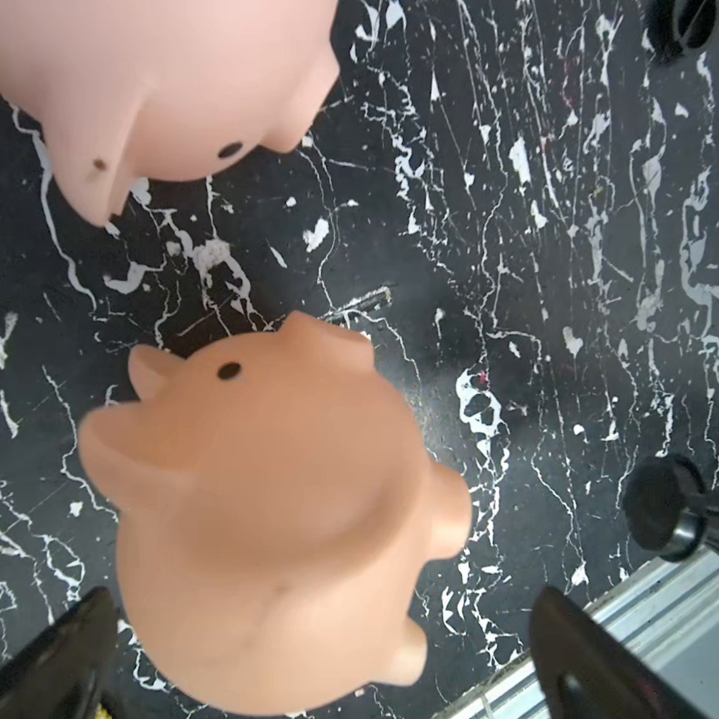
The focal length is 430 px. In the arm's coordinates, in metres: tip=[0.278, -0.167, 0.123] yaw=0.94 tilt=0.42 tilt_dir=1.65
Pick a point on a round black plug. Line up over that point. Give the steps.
Round black plug: pixel (664, 507)
Going straight down, the gripper lands at: (322, 601)
Gap right in the image: about 0.124 m
Gap up in the image: about -0.002 m
Image right, in the arm's axes = (cos(yaw), sin(yaw)) = (cos(0.94), sin(0.94)) = (0.590, 0.808)
Image up, in the arm's axes = (-sin(yaw), cos(yaw)) = (-0.808, 0.590)
Move = gap right * image right + gap up * image up = 0.124 * (0.590, 0.808) + (-0.002) * (-0.808, 0.590) = (0.075, 0.099) m
Goal = tip + move = (0.278, -0.167) + (0.075, 0.099) = (0.353, -0.068) m
Length of the move = sqrt(0.075^2 + 0.099^2) = 0.124 m
Lined up before moving (within 0.02 m)? 0.124 >= 0.02, so no
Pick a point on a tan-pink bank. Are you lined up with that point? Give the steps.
Tan-pink bank: pixel (272, 519)
Going straight down, the gripper lands at: (322, 601)
Gap right in the image: about -0.009 m
Gap up in the image: about 0.014 m
Image right, in the arm's axes = (cos(yaw), sin(yaw)) = (cos(0.94), sin(0.94)) = (0.590, 0.808)
Image up, in the arm's axes = (-sin(yaw), cos(yaw)) = (-0.808, 0.590)
Move = gap right * image right + gap up * image up = -0.009 * (0.590, 0.808) + 0.014 * (-0.808, 0.590) = (-0.017, 0.001) m
Goal = tip + move = (0.278, -0.167) + (-0.017, 0.001) = (0.261, -0.166) m
Length of the move = sqrt((-0.017)^2 + 0.001^2) = 0.017 m
Lined up (within 0.02 m)? 0.017 < 0.02, so yes
